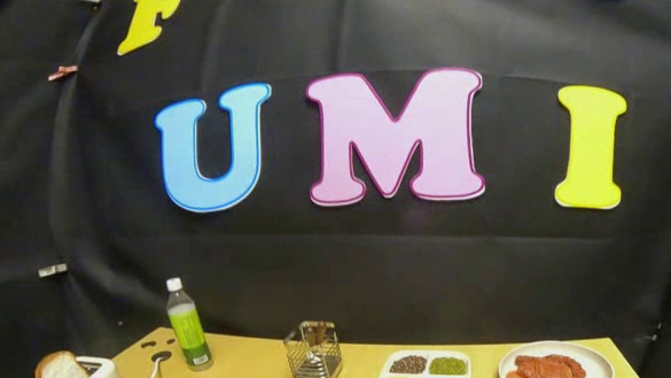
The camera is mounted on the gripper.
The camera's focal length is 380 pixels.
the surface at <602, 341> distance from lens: 56.1 centimeters.
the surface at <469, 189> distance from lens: 71.9 centimeters.
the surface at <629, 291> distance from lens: 64.2 centimeters.
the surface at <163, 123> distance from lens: 91.1 centimeters.
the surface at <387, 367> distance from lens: 59.0 centimeters.
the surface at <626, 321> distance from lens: 64.6 centimeters.
